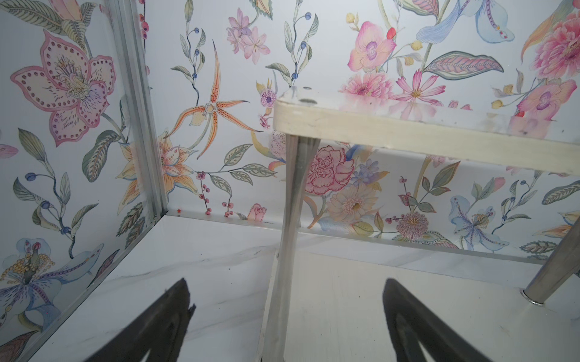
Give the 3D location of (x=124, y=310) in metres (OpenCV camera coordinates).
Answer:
(-0.268, 0.208, 0.335)

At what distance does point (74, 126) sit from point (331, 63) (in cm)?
49.1

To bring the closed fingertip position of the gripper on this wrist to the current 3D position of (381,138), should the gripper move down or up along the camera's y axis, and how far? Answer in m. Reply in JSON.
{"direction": "up", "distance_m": 0.070}

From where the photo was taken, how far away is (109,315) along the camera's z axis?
0.326 meters

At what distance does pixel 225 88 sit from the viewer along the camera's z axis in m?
0.465

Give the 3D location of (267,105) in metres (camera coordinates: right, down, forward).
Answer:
(-0.046, -0.156, 0.478)

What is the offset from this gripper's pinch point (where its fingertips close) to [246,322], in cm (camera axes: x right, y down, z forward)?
(-7.0, 18.0, 24.7)

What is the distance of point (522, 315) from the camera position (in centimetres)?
33.7

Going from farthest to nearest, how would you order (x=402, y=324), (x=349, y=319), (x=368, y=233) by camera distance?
(x=368, y=233)
(x=349, y=319)
(x=402, y=324)

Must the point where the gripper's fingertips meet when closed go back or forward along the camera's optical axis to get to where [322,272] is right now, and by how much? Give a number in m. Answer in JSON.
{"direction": "forward", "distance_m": 0.271}

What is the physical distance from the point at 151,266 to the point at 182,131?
29.3cm

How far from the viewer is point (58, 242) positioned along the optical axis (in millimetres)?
348

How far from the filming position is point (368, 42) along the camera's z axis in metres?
0.419

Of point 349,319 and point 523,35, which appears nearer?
point 349,319

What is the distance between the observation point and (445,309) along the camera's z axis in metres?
0.329

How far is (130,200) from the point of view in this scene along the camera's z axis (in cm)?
49.4

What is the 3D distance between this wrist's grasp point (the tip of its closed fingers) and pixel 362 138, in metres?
0.083

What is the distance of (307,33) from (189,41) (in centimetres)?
24.7

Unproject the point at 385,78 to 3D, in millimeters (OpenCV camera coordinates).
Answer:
(216, -200, 444)

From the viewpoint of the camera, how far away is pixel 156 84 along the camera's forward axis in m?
0.464

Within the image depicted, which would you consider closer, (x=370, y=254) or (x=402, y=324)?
(x=402, y=324)

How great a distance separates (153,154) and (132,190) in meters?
0.096

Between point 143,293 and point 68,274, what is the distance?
14.3 centimetres

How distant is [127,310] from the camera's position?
0.335 metres

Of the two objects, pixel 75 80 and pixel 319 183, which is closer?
pixel 75 80

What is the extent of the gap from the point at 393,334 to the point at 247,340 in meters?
0.313

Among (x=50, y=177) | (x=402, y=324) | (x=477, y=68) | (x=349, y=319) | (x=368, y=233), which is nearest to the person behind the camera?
(x=402, y=324)
